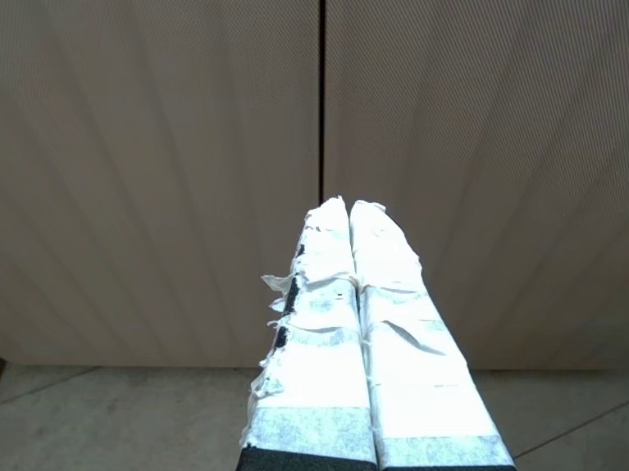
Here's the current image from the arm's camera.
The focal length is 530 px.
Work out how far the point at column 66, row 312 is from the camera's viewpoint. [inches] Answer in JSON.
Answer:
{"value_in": 22.1}
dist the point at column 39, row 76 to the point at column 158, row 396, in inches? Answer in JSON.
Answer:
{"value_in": 21.3}
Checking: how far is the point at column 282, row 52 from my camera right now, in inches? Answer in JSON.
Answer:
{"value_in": 11.1}
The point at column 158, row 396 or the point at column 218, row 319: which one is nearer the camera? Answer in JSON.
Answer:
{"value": "point at column 218, row 319"}
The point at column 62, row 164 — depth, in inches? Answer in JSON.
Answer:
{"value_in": 14.2}
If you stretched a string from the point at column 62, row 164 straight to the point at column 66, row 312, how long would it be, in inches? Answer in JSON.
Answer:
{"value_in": 10.1}
